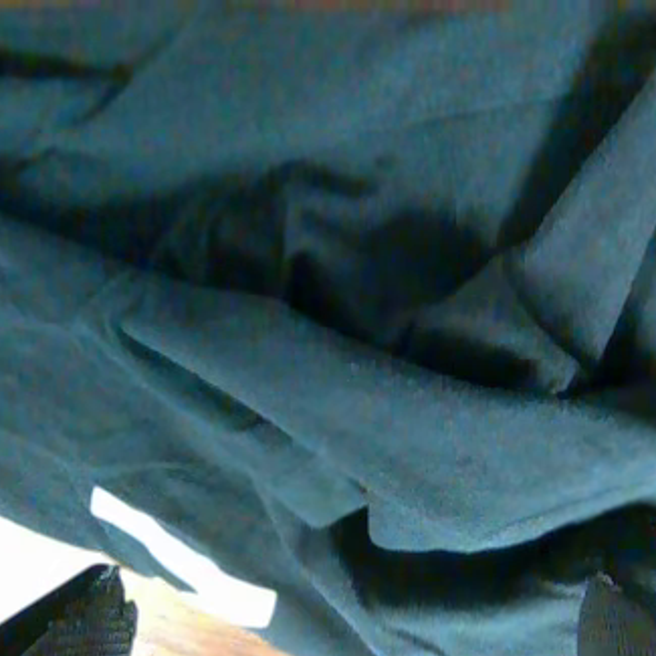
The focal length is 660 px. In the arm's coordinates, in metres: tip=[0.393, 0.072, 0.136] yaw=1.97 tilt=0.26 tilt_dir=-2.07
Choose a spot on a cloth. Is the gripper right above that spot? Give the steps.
Cloth: at (380, 404)
Going straight down, the gripper lands at: (404, 427)
Error right in the picture ≈ -0.007 m
Error up in the picture ≈ 0.006 m
Picture right, in the arm's axes = (cos(yaw), sin(yaw)) = (cos(1.97), sin(1.97)) = (-0.389, 0.921)
Picture up, in the arm's axes = (-sin(yaw), cos(yaw)) = (-0.921, -0.389)
Move = error right × picture right + error up × picture up = -0.007 × (-0.389, 0.921) + 0.006 × (-0.921, -0.389) = (-0.003, -0.009) m
Goal = tip + move = (0.393, 0.072) + (-0.003, -0.009) = (0.390, 0.063) m
Length of the move = √((-0.003)² + (-0.009)²) = 0.009 m
Lined up (within 0.02 m)? 0.009 < 0.02, so yes
